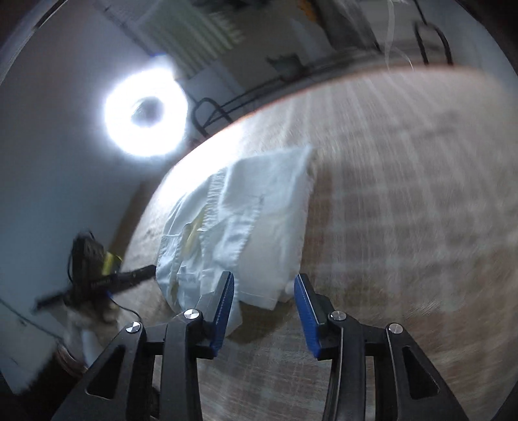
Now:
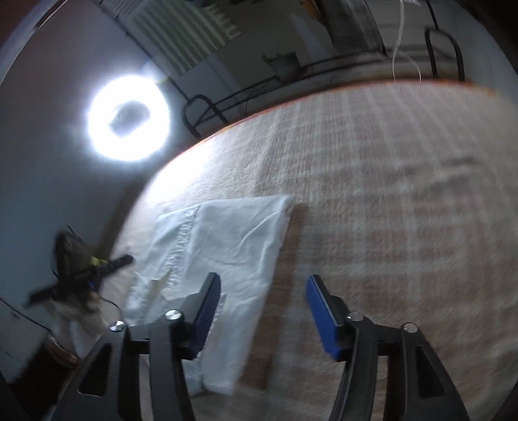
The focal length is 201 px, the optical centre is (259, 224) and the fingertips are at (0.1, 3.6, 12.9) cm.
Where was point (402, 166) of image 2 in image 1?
[401, 126]
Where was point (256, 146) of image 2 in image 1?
[277, 125]
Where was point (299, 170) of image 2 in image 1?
[319, 134]
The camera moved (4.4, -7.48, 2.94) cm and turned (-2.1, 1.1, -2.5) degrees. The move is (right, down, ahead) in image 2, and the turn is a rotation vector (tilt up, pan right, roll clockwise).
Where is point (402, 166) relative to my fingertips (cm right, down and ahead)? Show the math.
In image 1: (401, 126)
Lens distortion: too large to triangulate
Depth by eye ≈ 16.8 cm
Right of the camera ≈ 15.3 cm
Down from the camera ≈ -6.3 cm
Offset = (right, down, depth) − fingertips = (15.3, -6.3, 16.8) − (0.1, 3.6, 12.9) = (15.2, -9.9, 3.9) cm
Between the fingers? no
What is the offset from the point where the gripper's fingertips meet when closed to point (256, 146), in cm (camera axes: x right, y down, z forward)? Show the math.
In image 1: (277, 125)
Lens distortion: too large to triangulate
Depth by eye ≈ 33.0 cm
Right of the camera ≈ -0.5 cm
Down from the camera ≈ -13.7 cm
Offset = (right, down, depth) − fingertips = (-0.5, -13.7, 33.0) − (0.1, 3.6, 12.9) = (-0.6, -17.3, 20.1) cm
Between the fingers? no
